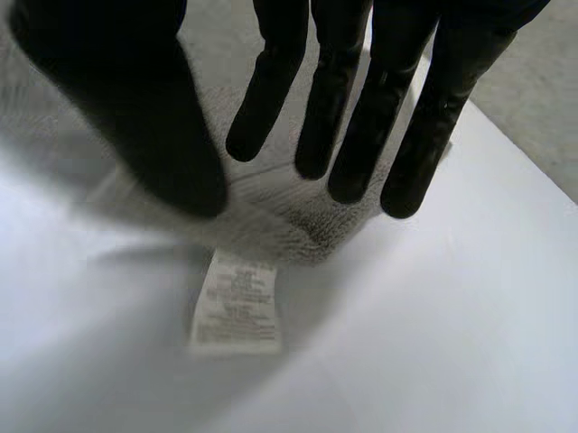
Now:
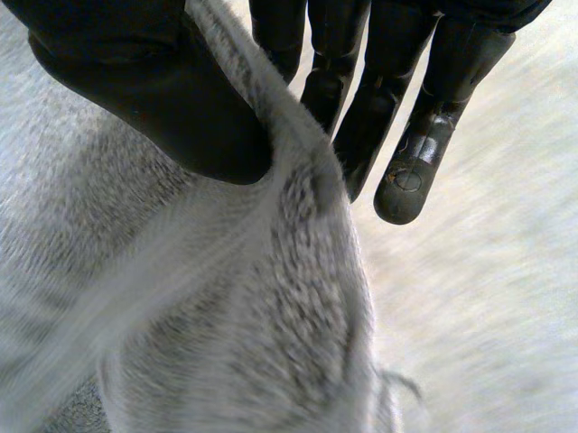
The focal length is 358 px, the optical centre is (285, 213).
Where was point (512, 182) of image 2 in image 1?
out of view
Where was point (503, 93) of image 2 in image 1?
out of view
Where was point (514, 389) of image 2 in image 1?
out of view
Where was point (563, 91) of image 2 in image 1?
out of view
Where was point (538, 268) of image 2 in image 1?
out of view
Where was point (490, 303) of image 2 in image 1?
out of view
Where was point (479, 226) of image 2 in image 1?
out of view
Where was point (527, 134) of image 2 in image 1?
out of view
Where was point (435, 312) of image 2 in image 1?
out of view
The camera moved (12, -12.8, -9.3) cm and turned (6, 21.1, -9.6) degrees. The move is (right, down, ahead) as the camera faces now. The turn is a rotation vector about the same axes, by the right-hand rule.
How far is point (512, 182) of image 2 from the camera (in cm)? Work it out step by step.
Same point in image 1: out of view, so can't triangulate
Depth ≈ 56.7 cm
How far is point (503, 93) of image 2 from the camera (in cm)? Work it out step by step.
Same point in image 1: out of view, so can't triangulate
Depth ≈ 55.8 cm
